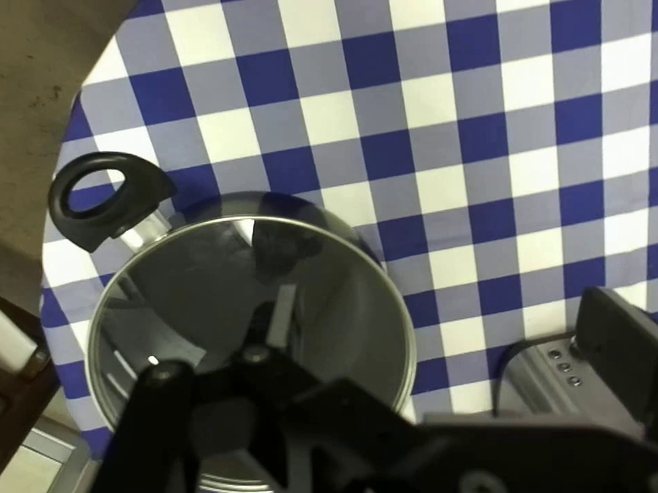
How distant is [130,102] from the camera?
42.0 centimetres

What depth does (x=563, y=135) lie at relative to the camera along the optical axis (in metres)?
0.45

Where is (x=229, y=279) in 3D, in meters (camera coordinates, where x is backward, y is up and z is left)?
(-0.474, -0.031, 0.093)

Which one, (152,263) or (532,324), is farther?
(532,324)

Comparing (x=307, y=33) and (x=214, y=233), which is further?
(x=214, y=233)

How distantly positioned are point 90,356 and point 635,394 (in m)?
0.38

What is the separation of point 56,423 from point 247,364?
141.0 centimetres

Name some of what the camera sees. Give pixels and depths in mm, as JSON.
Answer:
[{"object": "toaster", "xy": [543, 390], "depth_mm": 443}, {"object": "lid", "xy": [199, 288], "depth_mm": 474}]

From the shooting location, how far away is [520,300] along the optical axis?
0.51 meters

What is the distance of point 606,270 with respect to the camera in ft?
1.64

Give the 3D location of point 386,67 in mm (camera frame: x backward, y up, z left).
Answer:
(-420, 150, -49)

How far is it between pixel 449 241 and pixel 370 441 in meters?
0.41

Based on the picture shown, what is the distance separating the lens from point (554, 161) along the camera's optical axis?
1.500 ft

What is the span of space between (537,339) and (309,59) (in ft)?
1.18

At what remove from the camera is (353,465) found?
8.3cm

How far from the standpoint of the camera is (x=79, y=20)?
109.2cm

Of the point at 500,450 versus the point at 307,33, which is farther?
the point at 307,33

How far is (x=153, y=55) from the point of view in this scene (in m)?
0.41
